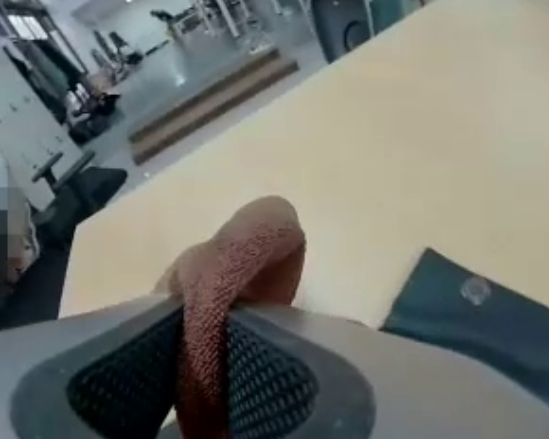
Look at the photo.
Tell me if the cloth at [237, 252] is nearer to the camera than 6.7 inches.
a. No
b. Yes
b
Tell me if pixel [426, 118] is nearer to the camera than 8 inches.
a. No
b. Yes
a
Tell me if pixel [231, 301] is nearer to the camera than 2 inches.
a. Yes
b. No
b
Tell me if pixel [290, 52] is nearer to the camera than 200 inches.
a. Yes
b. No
a
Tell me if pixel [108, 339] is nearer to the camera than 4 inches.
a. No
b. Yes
b
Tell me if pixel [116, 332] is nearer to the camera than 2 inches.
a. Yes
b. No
b
